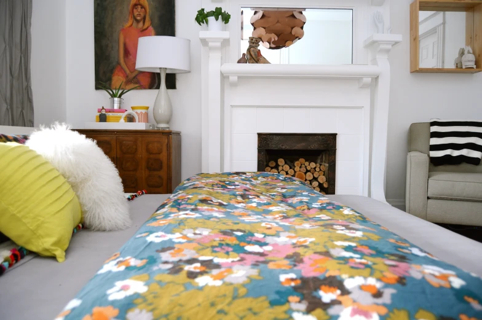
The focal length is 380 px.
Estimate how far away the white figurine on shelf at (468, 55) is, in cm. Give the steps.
Edges: (468, 45), (468, 68)
Actual size ≈ 20.2 cm
Apparent size = 68 − 45 = 23 px
Distance = focal length × actual size ÷ apparent size = 380 × 20.2 ÷ 23 = 333.7 cm
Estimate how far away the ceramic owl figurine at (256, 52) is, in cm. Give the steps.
Edges: (249, 36), (261, 63)
Actual size ≈ 25.6 cm
Apparent size = √((261 − 249)² + (63 − 36)²) = 30 px
Distance = focal length × actual size ÷ apparent size = 380 × 25.6 ÷ 30 = 324.3 cm
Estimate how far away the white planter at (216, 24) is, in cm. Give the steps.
Edges: (207, 24), (224, 24)
Actual size ≈ 14.4 cm
Apparent size = 224 − 207 = 17 px
Distance = focal length × actual size ÷ apparent size = 380 × 14.4 ÷ 17 = 321.9 cm
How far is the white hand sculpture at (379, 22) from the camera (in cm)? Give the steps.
Edges: (377, 10), (380, 33)
Actual size ≈ 20.5 cm
Apparent size = √((380 − 377)² + (33 − 10)²) = 23 px
Distance = focal length × actual size ÷ apparent size = 380 × 20.5 ÷ 23 = 338.7 cm
